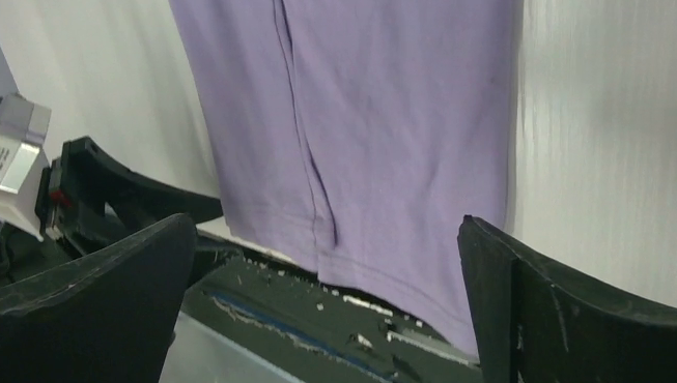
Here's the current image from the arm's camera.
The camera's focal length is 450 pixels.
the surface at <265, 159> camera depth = 31.0 centimetres
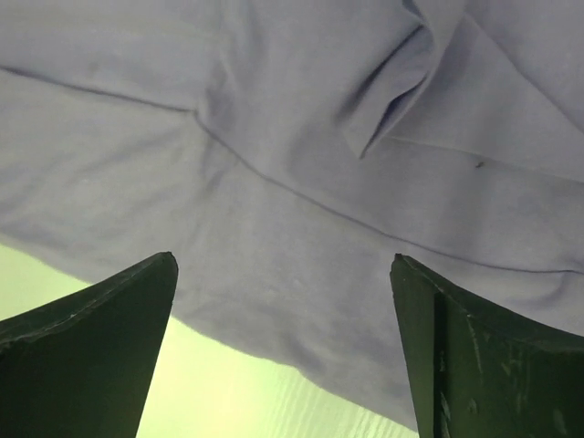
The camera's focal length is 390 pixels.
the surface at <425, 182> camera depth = 19.1 centimetres
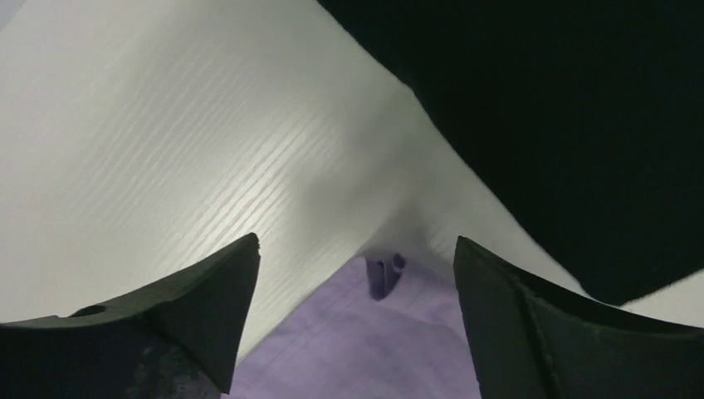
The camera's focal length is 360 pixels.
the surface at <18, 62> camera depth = 18.6 centimetres
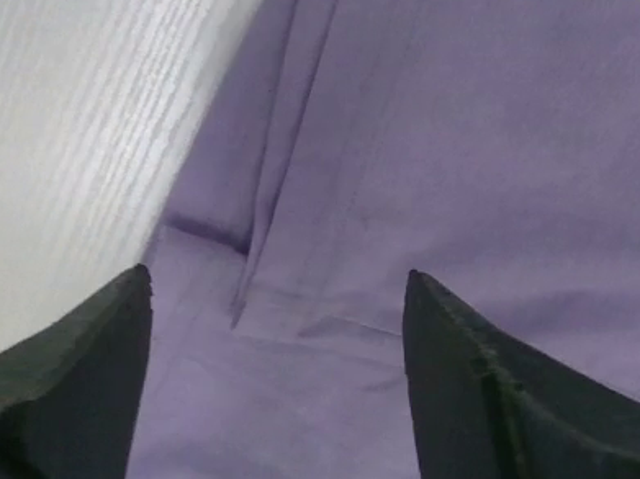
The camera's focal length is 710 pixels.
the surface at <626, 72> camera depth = 18.9 centimetres
